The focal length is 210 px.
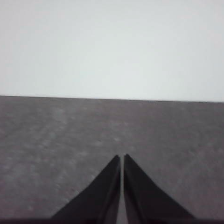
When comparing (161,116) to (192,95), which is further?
(192,95)

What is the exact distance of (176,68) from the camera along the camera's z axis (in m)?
0.681

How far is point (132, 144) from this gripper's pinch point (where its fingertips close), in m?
0.358

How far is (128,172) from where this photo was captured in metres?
0.098

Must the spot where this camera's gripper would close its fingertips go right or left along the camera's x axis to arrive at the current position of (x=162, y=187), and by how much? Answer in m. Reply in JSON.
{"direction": "right", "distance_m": 0.078}

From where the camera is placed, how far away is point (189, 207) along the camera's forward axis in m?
0.312

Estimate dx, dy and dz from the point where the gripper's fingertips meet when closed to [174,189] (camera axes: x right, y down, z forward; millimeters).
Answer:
(96, 99, 221)

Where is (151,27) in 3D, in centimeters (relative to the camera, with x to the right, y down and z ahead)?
(11.9, -26.1, 64.1)

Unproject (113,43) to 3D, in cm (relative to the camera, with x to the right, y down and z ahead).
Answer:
(0.4, -22.0, 67.2)

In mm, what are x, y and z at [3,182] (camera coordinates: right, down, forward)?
(-185, 120, 368)

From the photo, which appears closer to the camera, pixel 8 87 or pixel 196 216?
pixel 196 216

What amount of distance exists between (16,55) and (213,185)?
2.270ft

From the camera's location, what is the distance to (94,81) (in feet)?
2.392

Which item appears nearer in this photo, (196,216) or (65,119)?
(196,216)

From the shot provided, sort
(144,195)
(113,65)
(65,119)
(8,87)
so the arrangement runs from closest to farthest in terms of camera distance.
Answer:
(144,195), (65,119), (113,65), (8,87)

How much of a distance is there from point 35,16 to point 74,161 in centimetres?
49.3

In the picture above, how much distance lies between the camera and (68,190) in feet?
1.139

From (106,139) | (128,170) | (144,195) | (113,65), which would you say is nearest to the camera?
(144,195)

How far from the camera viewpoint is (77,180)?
0.370 meters

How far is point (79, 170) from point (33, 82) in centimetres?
47.1

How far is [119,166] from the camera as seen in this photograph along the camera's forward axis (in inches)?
4.28

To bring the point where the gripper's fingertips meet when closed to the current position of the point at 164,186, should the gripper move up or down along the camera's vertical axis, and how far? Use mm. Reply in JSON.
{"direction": "down", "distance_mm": 96}

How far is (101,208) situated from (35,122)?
54.8 cm

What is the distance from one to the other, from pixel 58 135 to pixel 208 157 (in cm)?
34.1

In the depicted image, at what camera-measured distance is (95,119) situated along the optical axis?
0.598 meters

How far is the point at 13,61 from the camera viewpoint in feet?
2.405

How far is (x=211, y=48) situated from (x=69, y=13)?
0.451m
